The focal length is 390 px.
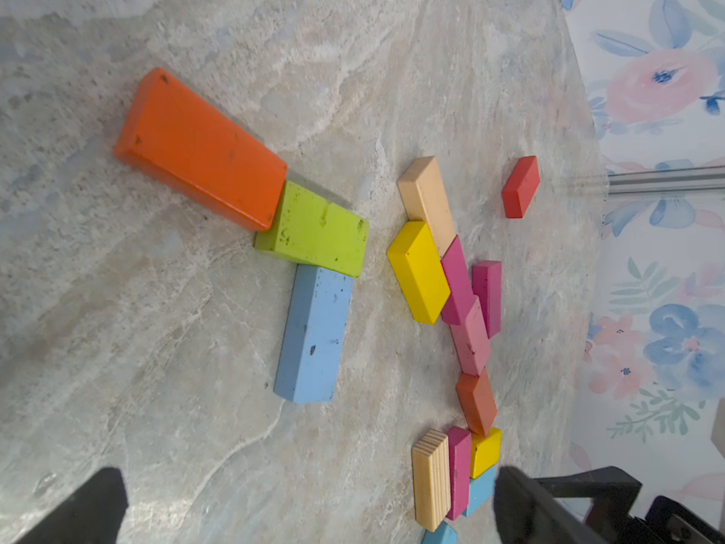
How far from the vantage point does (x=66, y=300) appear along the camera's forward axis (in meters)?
0.110

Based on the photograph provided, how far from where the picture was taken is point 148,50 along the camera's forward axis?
12.3 cm

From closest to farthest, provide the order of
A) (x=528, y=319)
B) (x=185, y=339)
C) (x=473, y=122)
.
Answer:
(x=185, y=339) → (x=473, y=122) → (x=528, y=319)

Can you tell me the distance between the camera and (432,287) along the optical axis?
260 millimetres

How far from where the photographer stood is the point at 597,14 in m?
0.516

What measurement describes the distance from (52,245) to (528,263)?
44.4 centimetres

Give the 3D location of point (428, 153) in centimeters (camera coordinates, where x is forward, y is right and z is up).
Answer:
(27.2, 4.3, 7.6)

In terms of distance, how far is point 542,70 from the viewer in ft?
1.455

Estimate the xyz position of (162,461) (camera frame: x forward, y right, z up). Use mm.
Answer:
(140, -76, -67)

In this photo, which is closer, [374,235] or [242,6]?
[242,6]

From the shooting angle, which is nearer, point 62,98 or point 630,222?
point 62,98

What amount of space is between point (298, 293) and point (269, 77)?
9.1 cm

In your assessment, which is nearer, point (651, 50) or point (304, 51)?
point (304, 51)

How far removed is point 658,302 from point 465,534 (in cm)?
56.8

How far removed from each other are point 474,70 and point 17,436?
1.127 feet

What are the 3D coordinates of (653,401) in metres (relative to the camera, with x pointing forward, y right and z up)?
(0.698, 0.460, -0.194)

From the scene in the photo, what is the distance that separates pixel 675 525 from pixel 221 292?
0.960 ft

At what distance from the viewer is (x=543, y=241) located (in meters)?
0.492

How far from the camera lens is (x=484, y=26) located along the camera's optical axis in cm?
32.3

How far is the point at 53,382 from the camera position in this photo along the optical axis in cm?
11.0

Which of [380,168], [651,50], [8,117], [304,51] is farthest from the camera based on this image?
[651,50]

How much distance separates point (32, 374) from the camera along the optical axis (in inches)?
4.15

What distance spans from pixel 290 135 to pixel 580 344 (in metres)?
0.669
